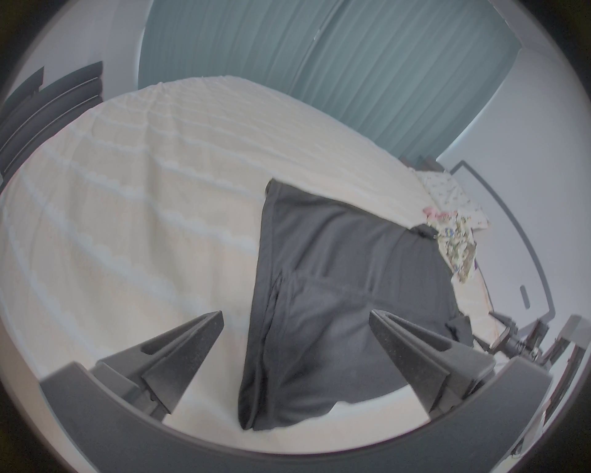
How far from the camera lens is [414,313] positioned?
0.697ft

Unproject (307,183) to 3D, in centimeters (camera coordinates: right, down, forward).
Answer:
(2.3, -10.0, 29.0)

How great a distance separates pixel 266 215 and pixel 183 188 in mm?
113

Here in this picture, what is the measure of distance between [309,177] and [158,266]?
282mm

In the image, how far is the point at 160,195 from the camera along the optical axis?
0.153 meters

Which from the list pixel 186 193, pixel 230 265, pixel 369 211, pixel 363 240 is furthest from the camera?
pixel 369 211

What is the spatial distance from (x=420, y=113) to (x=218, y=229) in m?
1.913

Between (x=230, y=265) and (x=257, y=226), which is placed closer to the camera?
(x=230, y=265)

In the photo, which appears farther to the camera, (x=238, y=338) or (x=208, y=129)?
(x=208, y=129)

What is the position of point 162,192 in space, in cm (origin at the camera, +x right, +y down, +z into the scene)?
(-16.2, -5.4, 15.6)

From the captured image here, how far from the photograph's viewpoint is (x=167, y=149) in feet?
0.634

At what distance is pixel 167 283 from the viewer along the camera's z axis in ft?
0.362

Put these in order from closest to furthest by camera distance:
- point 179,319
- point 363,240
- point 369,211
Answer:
point 179,319, point 363,240, point 369,211

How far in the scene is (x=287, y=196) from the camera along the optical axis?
21.6 cm

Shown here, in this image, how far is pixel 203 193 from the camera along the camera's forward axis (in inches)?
7.12

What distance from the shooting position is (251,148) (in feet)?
0.923

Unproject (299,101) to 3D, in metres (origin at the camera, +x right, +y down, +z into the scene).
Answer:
(0.027, -0.877, 0.844)

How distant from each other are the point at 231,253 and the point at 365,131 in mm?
1684

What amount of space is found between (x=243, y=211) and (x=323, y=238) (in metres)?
0.112

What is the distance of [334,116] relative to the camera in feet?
3.968

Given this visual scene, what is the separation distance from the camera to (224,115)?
330 mm

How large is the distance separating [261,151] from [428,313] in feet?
1.482

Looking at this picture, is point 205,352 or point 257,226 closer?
point 205,352
